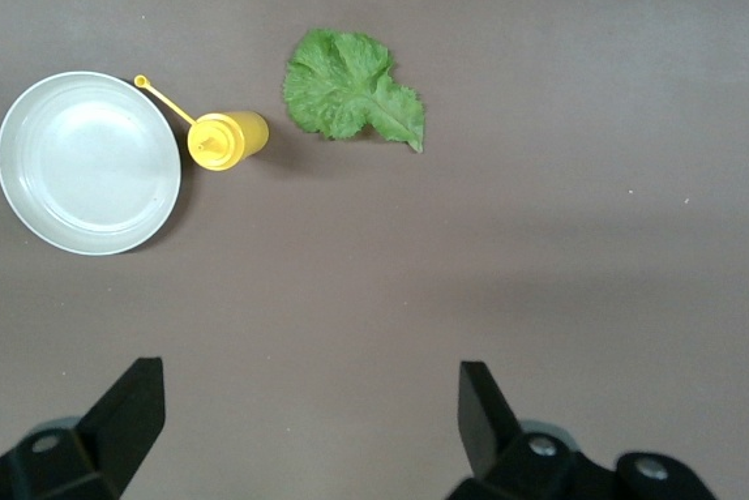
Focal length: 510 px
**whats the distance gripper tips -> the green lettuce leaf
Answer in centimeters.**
41.0

